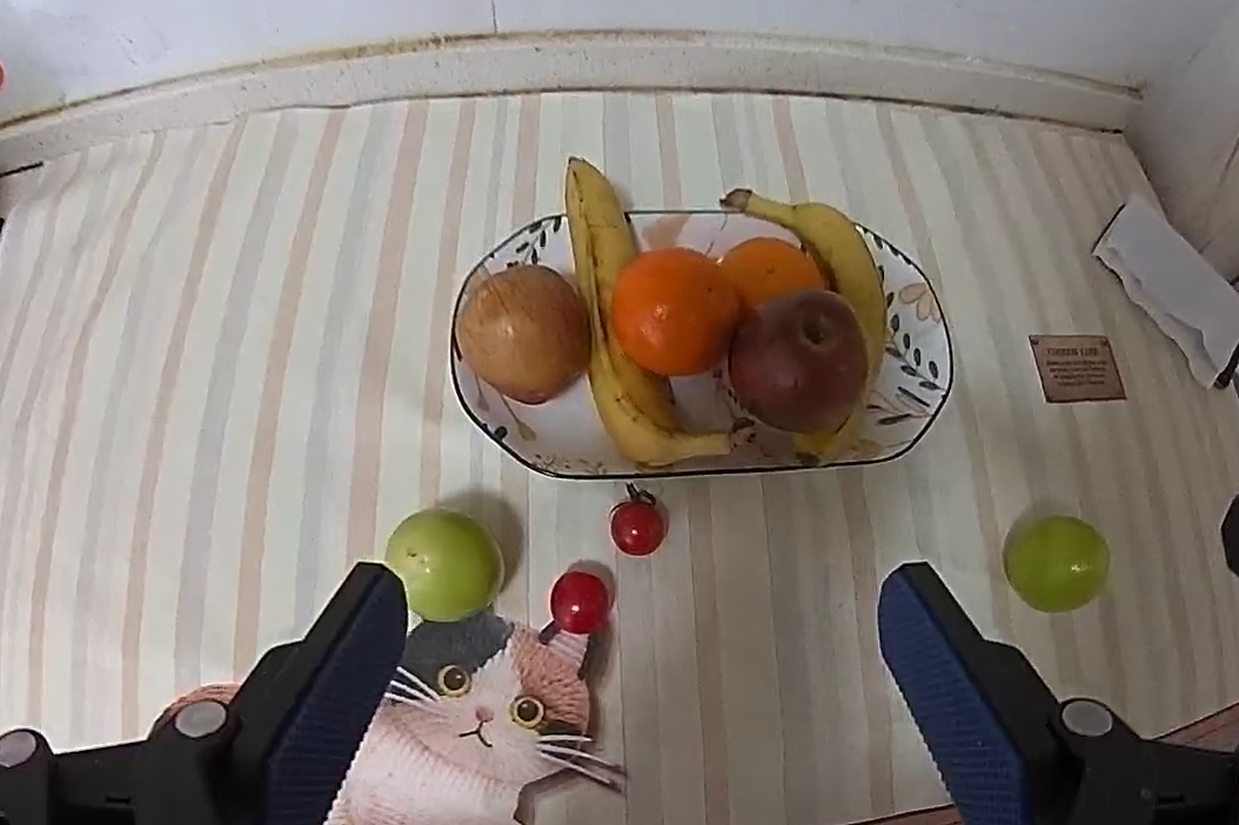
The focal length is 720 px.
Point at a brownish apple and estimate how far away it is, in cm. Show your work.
Pixel: (522, 334)
Opposite edges: (516, 402), (530, 262)
Span in the image = √((530 − 516)² + (402 − 262)²) = 141 px
Physical span ≈ 6.7 cm
Depth = focal length × physical span ÷ span in the image = 720 × 6.7 ÷ 141 = 34.2 cm
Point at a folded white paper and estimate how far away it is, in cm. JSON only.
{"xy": [1174, 280], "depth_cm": 44.1}
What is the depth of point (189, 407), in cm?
37.7
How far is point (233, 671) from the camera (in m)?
0.315
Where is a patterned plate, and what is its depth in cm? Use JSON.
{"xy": [926, 360], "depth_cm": 39.4}
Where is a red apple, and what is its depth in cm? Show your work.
Pixel: (798, 360)
Opposite edges: (799, 290), (799, 435)
Span in the image = 435 − 290 = 145 px
Physical span ≈ 6.5 cm
Depth = focal length × physical span ÷ span in the image = 720 × 6.5 ÷ 145 = 32.3 cm
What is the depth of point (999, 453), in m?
0.395
